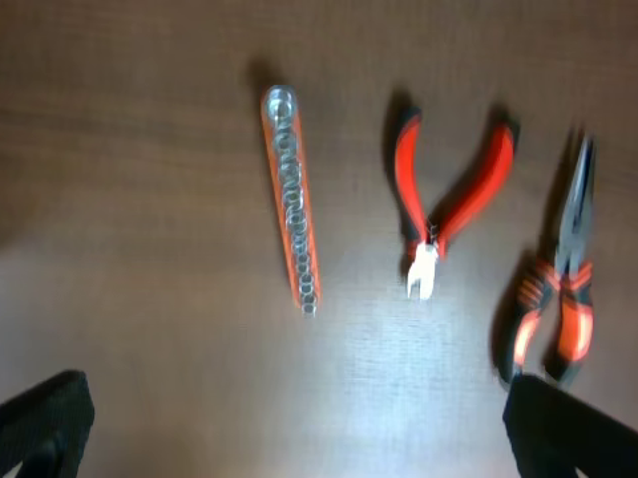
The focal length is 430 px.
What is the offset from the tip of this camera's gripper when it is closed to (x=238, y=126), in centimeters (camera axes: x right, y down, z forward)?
(-3.7, -9.3, 12.8)

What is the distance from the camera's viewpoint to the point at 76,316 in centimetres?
24.7

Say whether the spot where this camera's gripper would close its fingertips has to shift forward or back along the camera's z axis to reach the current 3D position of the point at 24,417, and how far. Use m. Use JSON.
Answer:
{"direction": "back", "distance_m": 0.025}

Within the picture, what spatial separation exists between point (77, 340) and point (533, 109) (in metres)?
0.296

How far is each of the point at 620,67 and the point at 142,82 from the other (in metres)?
0.254

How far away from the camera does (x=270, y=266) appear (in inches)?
9.97

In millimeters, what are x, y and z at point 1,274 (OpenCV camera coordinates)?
(-178, 20, 232)

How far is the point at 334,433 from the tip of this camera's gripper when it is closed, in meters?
0.236

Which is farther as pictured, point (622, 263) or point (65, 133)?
point (622, 263)

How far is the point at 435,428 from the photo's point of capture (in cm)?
31.8

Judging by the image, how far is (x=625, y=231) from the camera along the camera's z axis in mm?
279

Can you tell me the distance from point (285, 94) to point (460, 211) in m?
0.117

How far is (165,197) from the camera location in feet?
0.754

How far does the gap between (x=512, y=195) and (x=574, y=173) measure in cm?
3.6

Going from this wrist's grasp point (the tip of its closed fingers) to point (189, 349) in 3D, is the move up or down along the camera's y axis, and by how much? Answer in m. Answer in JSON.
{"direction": "down", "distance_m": 0.035}

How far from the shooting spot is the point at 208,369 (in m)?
0.273

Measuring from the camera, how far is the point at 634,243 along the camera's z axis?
28.4 cm

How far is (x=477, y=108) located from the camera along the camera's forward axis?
23.7cm

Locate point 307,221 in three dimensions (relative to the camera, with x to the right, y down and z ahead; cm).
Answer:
(-0.7, -1.0, 24.3)

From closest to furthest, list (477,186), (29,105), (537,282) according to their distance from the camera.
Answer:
(29,105) < (477,186) < (537,282)

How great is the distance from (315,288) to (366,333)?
0.048 m

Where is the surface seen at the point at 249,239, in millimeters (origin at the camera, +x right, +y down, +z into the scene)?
(-40, 0, 245)

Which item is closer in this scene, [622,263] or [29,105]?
[29,105]

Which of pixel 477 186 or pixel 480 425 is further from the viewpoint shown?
pixel 480 425

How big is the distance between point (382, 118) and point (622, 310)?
0.715 ft

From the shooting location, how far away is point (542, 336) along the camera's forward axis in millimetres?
300

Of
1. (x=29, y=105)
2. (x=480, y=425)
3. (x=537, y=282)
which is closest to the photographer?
(x=29, y=105)
